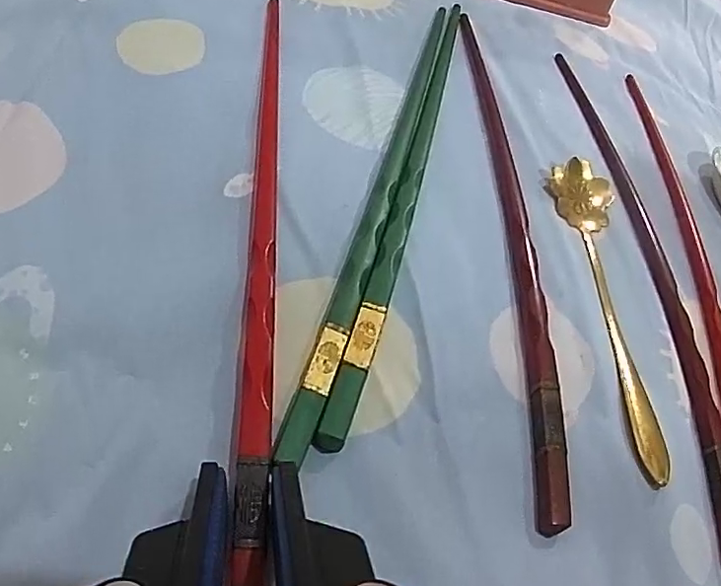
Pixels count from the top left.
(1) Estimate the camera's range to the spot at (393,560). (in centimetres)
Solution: around 12 centimetres
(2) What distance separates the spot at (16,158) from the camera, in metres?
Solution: around 0.16 metres
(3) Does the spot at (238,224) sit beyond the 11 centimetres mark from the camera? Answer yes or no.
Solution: yes
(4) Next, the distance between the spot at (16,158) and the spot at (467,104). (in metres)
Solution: around 0.16 metres
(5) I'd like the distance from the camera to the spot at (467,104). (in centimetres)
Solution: around 23 centimetres
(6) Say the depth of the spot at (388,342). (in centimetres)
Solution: around 16 centimetres
